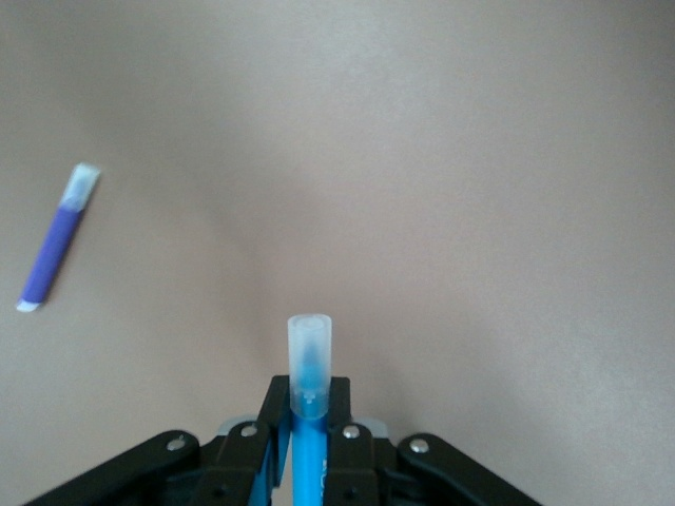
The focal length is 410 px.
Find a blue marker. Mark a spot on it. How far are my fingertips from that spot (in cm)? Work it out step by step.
Where the fingertips would meet: at (313, 403), depth ≈ 16.4 cm
Blue marker: at (85, 174), depth ≈ 31.9 cm
Ahead = object depth - fingertip depth = 31.9 - 16.4 = 15.5 cm
Right of the fingertips ≈ -19.0 cm
Down from the fingertips ≈ -12.3 cm
Total distance = √(ahead² + right² + down²) = √(15.5² + (-19.0)² + (-12.3)²) = 27.4 cm
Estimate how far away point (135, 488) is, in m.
0.095
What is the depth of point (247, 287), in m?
0.313
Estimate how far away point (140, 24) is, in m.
0.307
